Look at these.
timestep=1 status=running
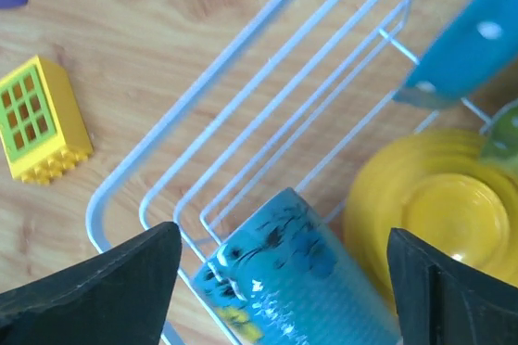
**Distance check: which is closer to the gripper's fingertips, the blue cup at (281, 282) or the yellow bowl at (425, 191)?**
The blue cup

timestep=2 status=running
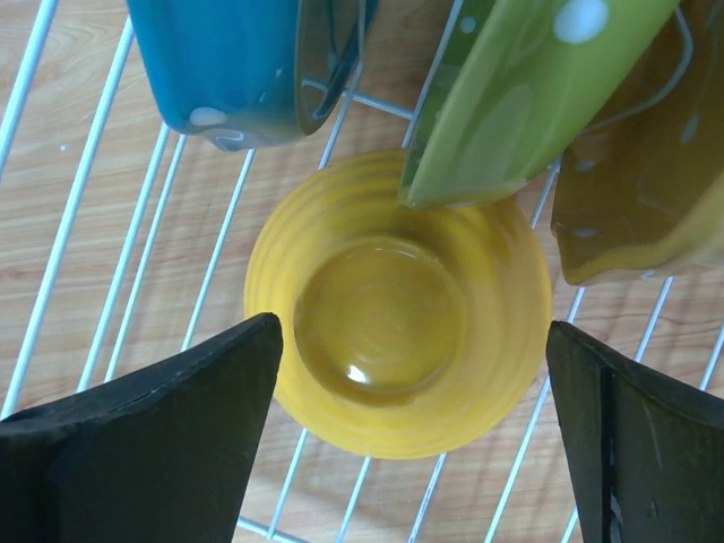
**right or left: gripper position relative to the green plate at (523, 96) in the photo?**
Left

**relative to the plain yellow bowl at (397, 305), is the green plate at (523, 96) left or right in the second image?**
Right

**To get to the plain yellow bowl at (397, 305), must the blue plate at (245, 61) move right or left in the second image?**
Right

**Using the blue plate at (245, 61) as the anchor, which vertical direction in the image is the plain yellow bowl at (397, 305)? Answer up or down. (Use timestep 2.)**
Down

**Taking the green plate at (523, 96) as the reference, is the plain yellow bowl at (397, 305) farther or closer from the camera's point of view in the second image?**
Farther

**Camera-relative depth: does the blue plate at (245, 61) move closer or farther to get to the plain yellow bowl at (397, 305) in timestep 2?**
Farther

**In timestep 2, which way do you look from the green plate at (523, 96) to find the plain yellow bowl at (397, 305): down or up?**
Down

